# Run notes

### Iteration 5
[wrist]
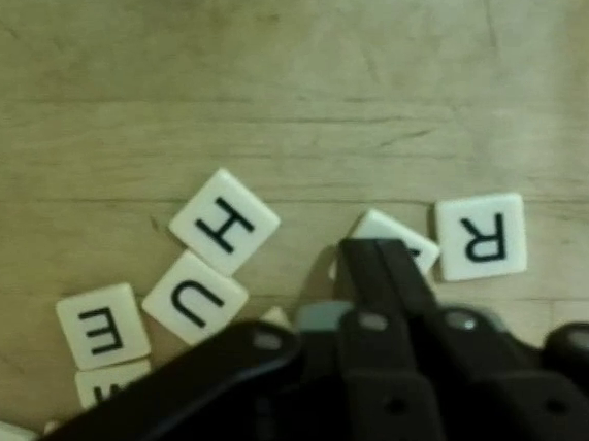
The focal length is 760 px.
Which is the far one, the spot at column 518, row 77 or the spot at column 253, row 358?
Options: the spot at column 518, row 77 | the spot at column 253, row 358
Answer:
the spot at column 518, row 77

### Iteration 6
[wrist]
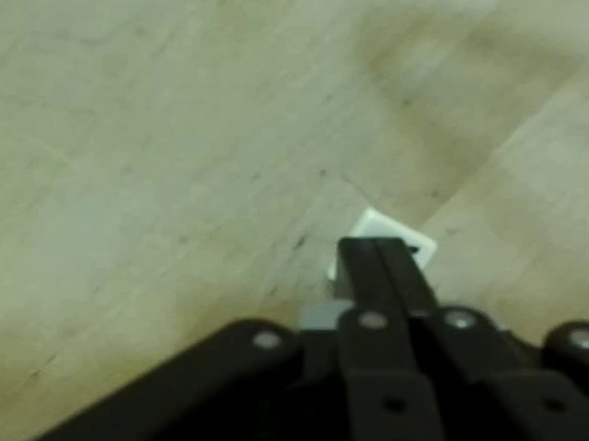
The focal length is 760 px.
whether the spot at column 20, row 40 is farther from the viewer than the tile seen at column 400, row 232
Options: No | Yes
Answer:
No
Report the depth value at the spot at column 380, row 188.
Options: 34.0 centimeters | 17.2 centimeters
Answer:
17.2 centimeters
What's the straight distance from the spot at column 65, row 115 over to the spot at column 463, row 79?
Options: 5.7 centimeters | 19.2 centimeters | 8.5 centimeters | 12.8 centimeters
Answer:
8.5 centimeters
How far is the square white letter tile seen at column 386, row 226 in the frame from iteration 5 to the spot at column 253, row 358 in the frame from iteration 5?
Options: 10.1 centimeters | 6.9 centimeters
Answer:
6.9 centimeters
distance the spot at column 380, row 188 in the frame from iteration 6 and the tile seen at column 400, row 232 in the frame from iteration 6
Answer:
1.2 centimeters

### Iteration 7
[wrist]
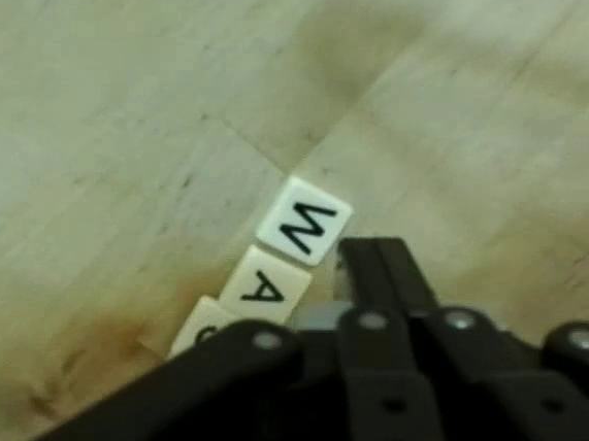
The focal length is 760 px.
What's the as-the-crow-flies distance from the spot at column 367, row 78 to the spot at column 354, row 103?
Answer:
0.7 centimeters
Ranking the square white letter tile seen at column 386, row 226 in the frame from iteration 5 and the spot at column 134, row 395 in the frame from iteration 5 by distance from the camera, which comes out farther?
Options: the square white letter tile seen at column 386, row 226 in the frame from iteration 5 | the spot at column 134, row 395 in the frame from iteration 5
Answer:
the square white letter tile seen at column 386, row 226 in the frame from iteration 5

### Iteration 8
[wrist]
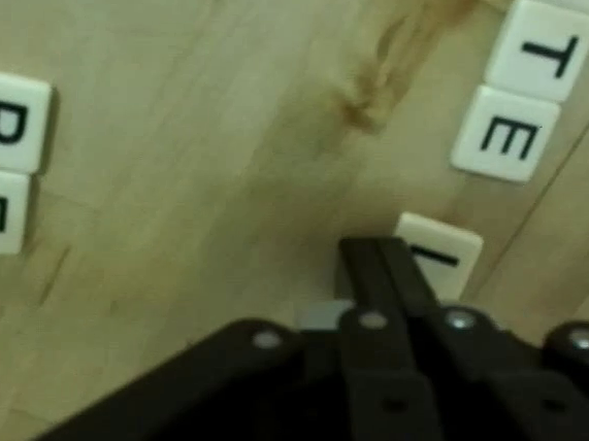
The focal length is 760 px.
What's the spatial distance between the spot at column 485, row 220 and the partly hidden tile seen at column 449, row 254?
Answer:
1.1 centimeters
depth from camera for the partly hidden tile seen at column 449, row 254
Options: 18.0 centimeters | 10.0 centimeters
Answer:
18.0 centimeters
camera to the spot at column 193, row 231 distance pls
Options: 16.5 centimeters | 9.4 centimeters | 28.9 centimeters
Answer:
16.5 centimeters
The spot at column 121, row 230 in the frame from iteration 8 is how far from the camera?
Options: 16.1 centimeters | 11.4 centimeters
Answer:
16.1 centimeters
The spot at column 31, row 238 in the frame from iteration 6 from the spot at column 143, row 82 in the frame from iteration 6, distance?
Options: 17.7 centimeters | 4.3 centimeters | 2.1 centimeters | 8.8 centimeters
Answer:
4.3 centimeters
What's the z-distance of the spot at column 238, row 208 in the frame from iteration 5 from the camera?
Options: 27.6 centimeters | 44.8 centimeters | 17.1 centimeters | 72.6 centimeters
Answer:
17.1 centimeters
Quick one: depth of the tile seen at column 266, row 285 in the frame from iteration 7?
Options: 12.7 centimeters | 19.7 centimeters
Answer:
19.7 centimeters
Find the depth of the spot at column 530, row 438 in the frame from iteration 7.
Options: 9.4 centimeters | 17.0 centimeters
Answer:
9.4 centimeters
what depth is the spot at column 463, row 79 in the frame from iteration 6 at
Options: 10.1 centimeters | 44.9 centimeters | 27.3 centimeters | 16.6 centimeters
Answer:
16.6 centimeters
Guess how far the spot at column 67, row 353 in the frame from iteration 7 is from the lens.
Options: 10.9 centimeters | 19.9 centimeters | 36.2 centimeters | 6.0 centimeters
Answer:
19.9 centimeters
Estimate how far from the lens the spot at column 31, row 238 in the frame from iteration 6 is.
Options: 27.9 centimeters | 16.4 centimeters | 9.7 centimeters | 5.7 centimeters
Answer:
16.4 centimeters
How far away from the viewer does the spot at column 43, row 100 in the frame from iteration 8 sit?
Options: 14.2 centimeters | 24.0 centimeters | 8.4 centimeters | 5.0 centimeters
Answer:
14.2 centimeters
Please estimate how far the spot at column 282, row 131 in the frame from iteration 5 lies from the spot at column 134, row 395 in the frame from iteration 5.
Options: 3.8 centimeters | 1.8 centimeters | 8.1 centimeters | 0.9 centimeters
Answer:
8.1 centimeters
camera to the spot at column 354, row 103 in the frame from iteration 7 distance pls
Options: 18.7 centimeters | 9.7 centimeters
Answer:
18.7 centimeters
